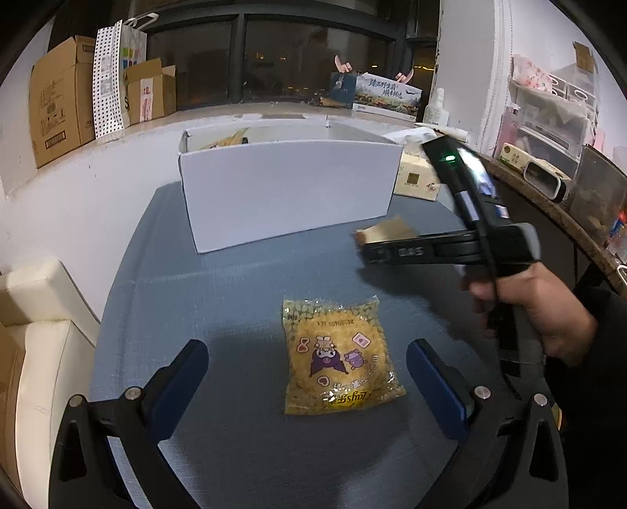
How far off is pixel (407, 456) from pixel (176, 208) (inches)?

Around 17.0 inches.

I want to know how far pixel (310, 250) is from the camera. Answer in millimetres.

About 285 millimetres from the camera.

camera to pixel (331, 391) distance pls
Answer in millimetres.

Close to 148 millimetres.

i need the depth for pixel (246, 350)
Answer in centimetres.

18.2 centimetres, roughly.

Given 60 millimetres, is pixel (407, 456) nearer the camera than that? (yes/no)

no

